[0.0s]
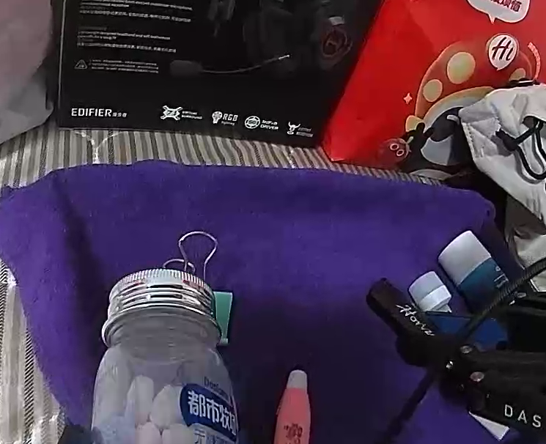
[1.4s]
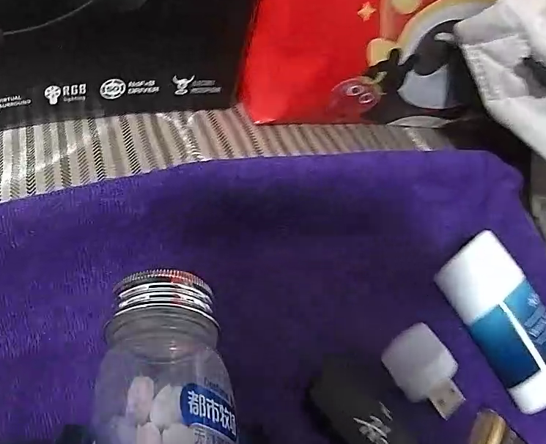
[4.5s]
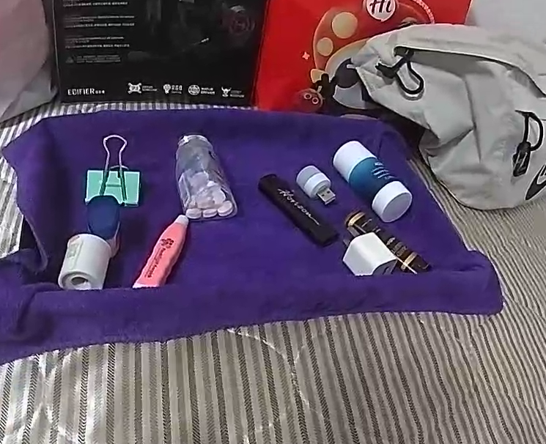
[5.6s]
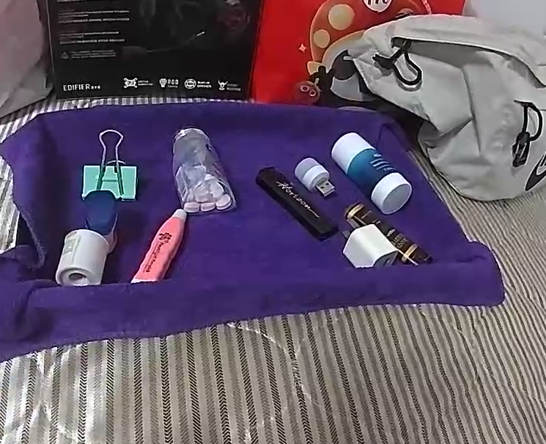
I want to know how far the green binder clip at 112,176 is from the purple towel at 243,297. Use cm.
That's roughly 14.6 centimeters.
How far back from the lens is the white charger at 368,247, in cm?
I'd estimate 31.6 centimeters.
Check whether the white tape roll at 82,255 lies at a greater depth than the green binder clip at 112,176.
no
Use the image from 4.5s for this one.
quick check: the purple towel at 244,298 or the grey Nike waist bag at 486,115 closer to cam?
Pretty sure it's the purple towel.
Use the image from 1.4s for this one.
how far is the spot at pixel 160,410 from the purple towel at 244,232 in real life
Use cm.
Close to 9.3 centimeters.
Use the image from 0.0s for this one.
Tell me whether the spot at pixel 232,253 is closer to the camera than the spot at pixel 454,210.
yes
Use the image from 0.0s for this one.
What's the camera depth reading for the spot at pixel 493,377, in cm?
Roughly 18.3 centimeters from the viewpoint.
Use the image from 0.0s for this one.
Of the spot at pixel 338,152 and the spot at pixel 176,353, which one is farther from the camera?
That's the spot at pixel 338,152.
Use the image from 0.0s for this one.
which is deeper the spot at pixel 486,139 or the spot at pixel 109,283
I'd go with the spot at pixel 486,139.
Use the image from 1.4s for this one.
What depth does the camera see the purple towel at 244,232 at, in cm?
Looks like 17.0 centimeters.
